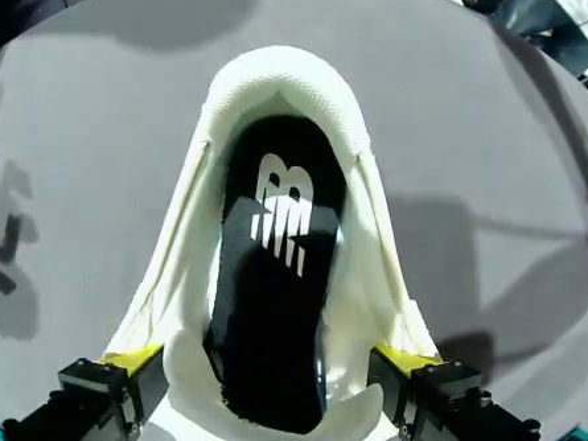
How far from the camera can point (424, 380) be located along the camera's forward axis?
0.209 ft

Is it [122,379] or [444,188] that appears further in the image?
[444,188]

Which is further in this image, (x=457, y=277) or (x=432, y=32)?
(x=432, y=32)

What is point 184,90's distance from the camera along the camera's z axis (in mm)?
193

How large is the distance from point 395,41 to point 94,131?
27.7 centimetres

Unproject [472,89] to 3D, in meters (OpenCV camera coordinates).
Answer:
(0.173, -0.132, 0.209)

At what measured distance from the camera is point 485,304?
0.626 feet

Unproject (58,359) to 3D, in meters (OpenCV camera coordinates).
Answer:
(-0.217, 0.122, 0.164)

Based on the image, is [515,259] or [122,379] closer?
[122,379]

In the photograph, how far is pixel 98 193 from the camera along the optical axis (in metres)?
0.182

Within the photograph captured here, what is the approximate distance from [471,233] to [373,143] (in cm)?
10.7

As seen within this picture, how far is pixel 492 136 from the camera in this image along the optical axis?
0.675 ft

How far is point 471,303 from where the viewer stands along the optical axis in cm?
19.0

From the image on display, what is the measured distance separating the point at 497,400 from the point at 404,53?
0.348 meters

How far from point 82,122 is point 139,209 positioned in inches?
4.39

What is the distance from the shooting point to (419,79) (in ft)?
0.674

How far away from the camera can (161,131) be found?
0.189m
